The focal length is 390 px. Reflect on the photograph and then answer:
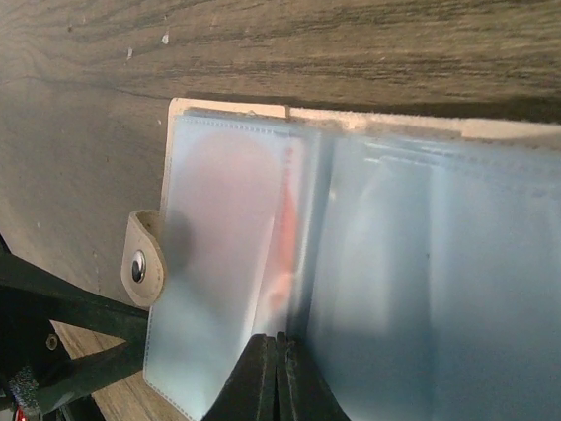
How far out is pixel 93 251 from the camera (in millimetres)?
212

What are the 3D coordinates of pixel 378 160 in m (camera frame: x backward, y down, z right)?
(-0.075, -0.010, 0.019)

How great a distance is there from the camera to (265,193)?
0.096 m

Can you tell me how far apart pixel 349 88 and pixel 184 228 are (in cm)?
6.6

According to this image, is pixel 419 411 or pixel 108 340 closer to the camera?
pixel 419 411

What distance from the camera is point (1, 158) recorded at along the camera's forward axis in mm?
440

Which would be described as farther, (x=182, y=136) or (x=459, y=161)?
(x=182, y=136)

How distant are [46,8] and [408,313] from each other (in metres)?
0.310

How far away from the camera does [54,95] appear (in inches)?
10.14

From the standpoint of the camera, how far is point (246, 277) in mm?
102

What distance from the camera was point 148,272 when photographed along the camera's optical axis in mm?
117

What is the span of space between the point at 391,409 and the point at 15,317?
0.138 m

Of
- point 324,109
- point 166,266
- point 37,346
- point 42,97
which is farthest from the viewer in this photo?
point 42,97

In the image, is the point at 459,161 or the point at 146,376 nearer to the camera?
the point at 459,161

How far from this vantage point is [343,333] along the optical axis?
0.268ft

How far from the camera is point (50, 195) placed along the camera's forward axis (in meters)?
0.276

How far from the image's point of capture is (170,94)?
0.141 metres

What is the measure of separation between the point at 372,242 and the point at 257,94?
5.5 cm

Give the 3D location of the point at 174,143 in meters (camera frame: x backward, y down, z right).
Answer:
(-0.128, -0.022, -0.036)

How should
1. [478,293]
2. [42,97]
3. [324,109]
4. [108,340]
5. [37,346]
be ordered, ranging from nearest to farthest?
[478,293]
[324,109]
[37,346]
[108,340]
[42,97]

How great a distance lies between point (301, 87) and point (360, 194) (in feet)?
0.109

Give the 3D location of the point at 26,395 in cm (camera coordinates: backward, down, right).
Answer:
(-14.7, 7.4, -10.1)
